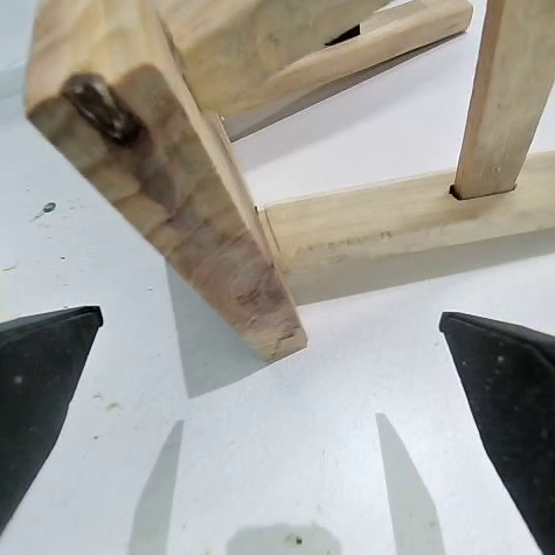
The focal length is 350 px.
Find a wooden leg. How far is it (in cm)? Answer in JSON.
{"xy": [526, 26], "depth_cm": 10.6}
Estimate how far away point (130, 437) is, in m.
0.160
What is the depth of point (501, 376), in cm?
7.4
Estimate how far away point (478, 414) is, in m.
0.082
